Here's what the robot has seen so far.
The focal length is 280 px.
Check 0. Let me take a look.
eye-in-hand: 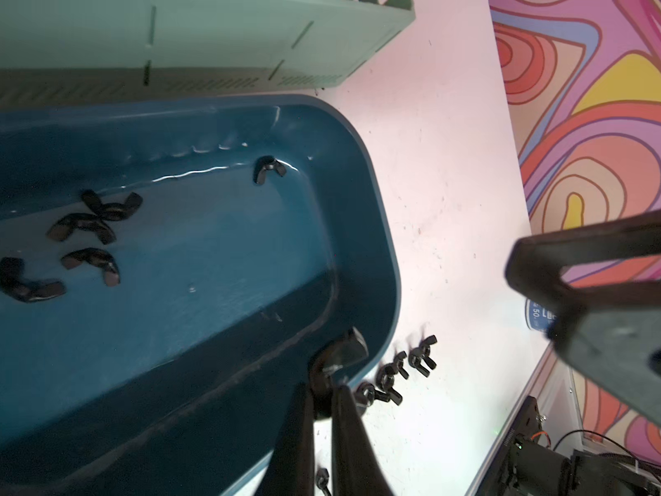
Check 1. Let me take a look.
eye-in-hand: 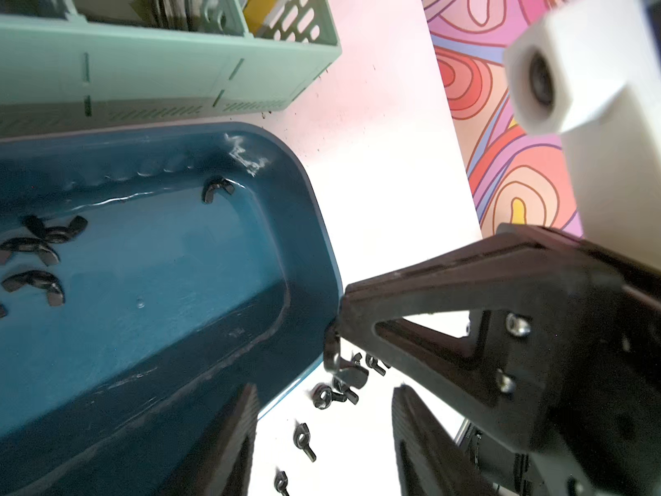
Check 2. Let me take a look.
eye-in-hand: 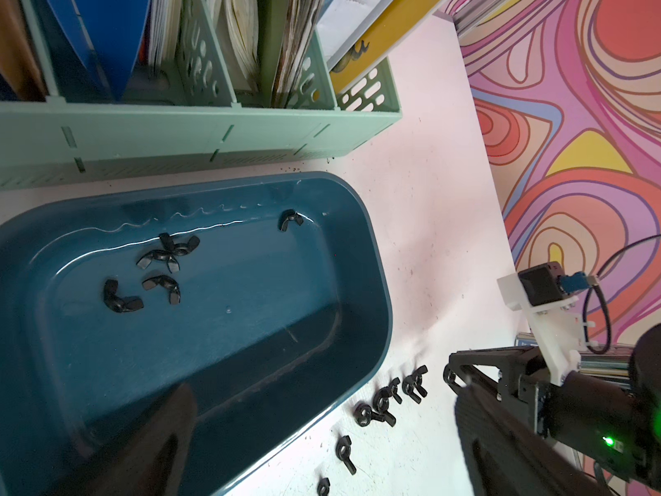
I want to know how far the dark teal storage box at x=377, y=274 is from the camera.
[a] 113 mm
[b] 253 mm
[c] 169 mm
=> b
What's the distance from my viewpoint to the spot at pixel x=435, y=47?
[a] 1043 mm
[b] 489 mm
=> b
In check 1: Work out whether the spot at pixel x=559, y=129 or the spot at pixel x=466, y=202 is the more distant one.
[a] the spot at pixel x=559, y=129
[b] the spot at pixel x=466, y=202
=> b
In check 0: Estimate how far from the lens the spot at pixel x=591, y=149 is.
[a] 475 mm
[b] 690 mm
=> a
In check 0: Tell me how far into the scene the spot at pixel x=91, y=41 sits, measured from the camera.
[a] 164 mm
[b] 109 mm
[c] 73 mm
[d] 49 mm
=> b
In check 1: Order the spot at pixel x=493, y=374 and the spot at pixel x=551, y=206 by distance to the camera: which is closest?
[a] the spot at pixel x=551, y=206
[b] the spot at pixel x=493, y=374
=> b
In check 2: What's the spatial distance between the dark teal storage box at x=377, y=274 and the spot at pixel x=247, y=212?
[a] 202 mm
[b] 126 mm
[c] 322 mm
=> b
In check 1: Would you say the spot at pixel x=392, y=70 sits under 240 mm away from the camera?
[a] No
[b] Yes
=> a
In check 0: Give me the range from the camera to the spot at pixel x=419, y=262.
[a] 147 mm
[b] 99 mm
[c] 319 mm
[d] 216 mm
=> c
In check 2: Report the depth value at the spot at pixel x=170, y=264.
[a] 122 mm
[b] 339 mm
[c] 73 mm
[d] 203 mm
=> d
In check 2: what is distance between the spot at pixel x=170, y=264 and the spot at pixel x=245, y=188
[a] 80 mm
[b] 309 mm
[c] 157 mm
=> a
